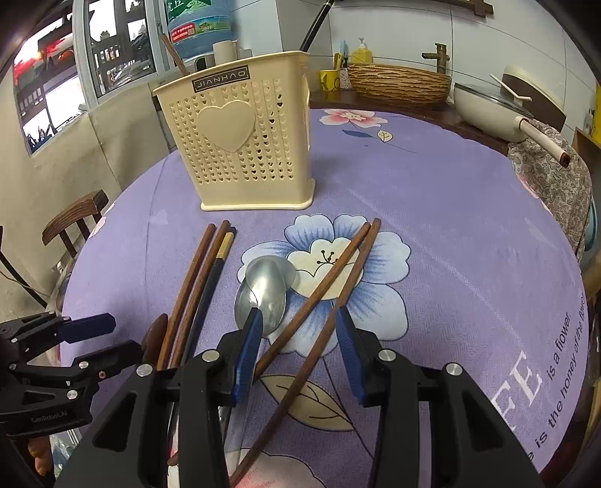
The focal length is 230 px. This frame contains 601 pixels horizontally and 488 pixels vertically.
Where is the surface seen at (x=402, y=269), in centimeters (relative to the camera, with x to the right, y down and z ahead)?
(8.0, 1.3, 16.9)

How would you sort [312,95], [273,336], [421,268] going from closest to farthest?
[273,336], [421,268], [312,95]

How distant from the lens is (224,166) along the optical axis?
20.9 centimetres

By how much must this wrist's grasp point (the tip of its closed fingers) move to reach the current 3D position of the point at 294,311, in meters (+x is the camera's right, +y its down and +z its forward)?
(-0.005, 0.004, 0.028)

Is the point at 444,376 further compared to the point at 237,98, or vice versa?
the point at 237,98

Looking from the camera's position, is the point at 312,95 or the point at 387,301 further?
the point at 312,95

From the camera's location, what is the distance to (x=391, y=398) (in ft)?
0.184

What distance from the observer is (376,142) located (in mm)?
345

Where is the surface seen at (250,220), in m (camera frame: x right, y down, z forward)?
(-0.051, -0.034, 0.232)

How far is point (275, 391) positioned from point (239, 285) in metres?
0.087

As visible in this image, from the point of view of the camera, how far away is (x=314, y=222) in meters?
0.219

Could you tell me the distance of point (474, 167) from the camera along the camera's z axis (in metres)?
0.268

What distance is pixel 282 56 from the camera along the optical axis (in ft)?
0.402

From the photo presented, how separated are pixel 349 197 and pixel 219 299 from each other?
0.167 metres

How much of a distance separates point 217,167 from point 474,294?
0.259 meters

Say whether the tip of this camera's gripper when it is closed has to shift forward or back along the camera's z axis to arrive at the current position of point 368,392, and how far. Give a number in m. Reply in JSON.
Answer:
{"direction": "back", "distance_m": 0.064}

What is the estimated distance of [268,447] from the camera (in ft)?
0.309

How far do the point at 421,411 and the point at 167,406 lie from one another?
128mm

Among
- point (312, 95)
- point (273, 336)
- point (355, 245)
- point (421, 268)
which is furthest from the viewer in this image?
point (312, 95)

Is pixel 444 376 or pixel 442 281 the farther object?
pixel 442 281

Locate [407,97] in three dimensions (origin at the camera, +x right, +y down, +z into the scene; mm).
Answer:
(329, -479, 533)

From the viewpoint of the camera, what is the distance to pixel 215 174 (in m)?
0.219

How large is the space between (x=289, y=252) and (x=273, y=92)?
134mm

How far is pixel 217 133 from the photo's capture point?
0.585 ft

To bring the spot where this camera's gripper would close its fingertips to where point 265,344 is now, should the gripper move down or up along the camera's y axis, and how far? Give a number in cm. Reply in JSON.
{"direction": "down", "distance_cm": 2.3}

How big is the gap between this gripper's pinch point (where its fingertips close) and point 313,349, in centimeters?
2.5

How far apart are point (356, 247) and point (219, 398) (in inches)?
6.12
